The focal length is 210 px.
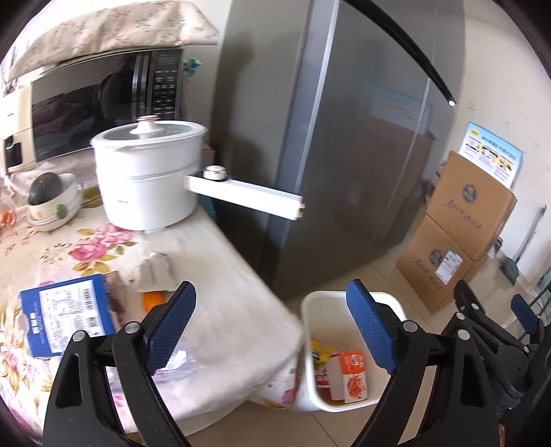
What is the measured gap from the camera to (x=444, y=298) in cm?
61.6

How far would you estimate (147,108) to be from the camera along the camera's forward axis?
40.8cm

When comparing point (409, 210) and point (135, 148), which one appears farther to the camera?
point (409, 210)

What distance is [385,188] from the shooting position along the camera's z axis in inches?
21.96

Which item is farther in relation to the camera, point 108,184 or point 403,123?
point 403,123

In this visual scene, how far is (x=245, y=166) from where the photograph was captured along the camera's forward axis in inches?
21.86

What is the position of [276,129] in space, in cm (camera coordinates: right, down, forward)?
(1.0, -20.2, 40.4)

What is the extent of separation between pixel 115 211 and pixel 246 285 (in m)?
0.281

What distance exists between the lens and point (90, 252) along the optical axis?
11.11 inches

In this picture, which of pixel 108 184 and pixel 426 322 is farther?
pixel 426 322

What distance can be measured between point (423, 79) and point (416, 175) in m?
0.373

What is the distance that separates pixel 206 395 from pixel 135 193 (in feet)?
1.041

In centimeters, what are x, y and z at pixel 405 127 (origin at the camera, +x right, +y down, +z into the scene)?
(36.3, -27.2, 44.2)

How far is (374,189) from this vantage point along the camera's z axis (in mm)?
523

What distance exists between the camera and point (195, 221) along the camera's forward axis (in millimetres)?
420

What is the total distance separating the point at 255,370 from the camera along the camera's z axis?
0.675ft

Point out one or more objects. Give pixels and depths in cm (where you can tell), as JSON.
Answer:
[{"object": "flowered tablecloth", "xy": [219, 274], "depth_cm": 32.0}, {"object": "blue packet", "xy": [65, 317]}, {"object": "white electric pot", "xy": [148, 172], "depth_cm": 29.3}, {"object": "red-and-white snack box", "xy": [353, 376], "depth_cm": 35.6}, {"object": "microwave", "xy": [97, 106]}, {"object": "long handle", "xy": [245, 198], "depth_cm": 35.2}]

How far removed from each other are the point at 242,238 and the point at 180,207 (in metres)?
0.304
